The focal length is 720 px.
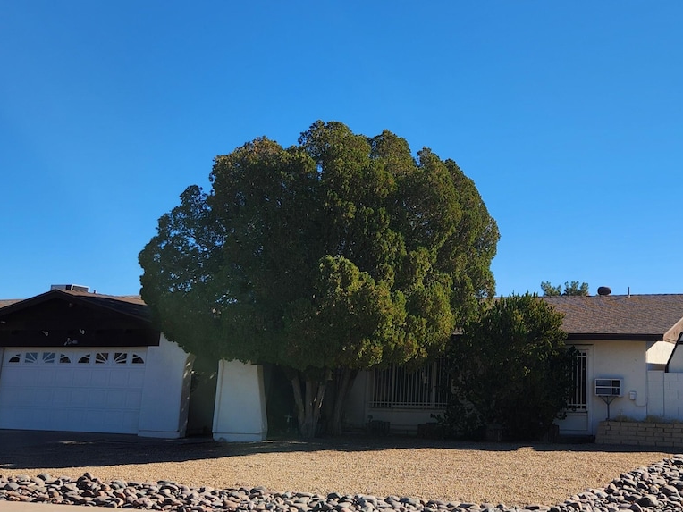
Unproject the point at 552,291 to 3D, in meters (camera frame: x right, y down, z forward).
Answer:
(13.80, 2.33, 46.80)

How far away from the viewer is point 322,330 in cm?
1349

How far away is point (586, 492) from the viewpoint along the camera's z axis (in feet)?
30.4

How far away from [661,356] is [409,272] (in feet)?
25.3

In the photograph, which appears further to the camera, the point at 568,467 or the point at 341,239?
the point at 341,239

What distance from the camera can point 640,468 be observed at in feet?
37.3

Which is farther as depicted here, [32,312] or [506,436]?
[32,312]

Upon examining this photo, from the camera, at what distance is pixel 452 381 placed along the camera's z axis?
55.9 ft

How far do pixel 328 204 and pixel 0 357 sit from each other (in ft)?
39.6

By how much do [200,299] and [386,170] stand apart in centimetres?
475

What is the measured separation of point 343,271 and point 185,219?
4.49 m

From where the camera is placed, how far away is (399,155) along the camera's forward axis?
1639 centimetres

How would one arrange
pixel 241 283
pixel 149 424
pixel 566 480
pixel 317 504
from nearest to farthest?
pixel 317 504 → pixel 566 480 → pixel 241 283 → pixel 149 424

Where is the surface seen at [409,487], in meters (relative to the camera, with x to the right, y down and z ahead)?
(0.93, 3.14, 9.81)

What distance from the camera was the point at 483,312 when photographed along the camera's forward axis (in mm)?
16817

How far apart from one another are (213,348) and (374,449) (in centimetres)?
381

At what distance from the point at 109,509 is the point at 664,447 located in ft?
38.3

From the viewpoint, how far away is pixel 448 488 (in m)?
9.75

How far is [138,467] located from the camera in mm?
11817

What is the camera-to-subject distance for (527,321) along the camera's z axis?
16393 mm

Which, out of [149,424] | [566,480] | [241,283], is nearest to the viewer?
[566,480]

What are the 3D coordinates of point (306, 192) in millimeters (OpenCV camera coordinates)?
(-713, -1288, 14705)
